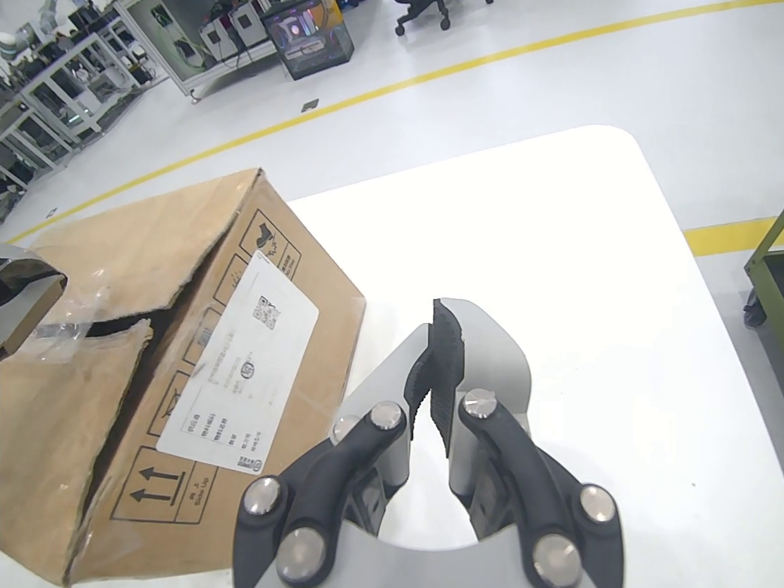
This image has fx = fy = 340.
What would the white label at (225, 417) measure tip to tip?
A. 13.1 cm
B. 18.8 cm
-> A.
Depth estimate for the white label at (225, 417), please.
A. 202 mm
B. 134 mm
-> A.
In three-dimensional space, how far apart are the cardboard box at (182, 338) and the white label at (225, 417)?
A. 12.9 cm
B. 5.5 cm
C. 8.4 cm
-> B.
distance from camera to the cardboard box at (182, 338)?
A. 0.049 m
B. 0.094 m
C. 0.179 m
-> C.
